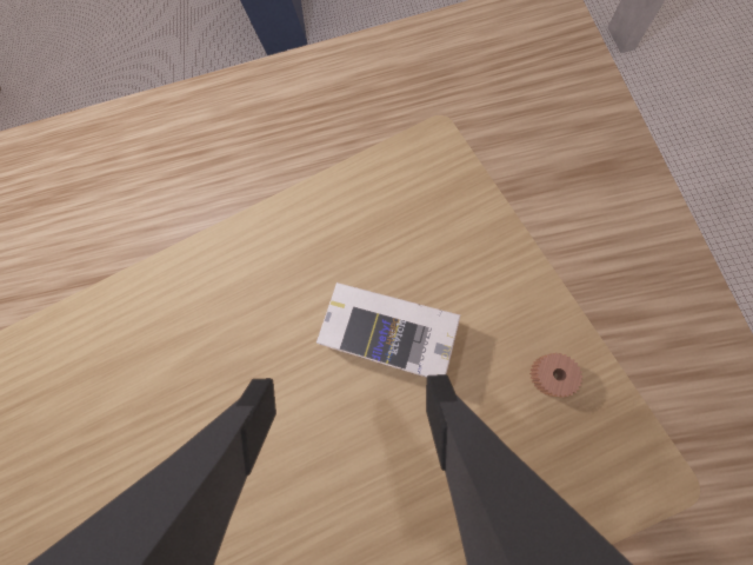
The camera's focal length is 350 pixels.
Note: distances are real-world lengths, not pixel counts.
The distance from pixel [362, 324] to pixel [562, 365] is 0.139 meters.
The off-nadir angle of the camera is 19°.
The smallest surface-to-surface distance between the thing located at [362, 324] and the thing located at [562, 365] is 0.058 meters.
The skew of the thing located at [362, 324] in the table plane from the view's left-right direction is 17°.
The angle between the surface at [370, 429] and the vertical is 90°.
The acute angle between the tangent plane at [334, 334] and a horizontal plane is 0°.
